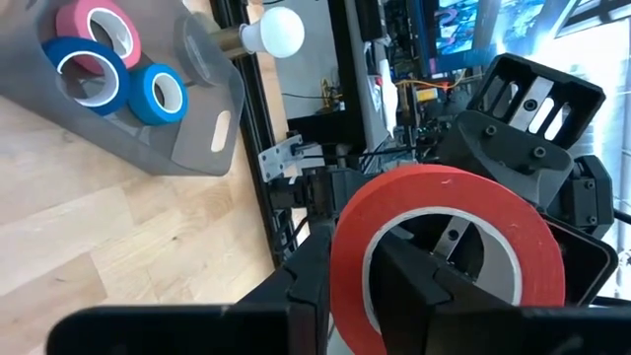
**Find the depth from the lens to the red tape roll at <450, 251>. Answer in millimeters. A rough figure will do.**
180

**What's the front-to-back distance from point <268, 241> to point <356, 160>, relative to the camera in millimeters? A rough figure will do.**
206

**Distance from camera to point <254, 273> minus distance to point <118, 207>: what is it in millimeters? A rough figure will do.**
209

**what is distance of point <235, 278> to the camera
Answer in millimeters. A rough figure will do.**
468

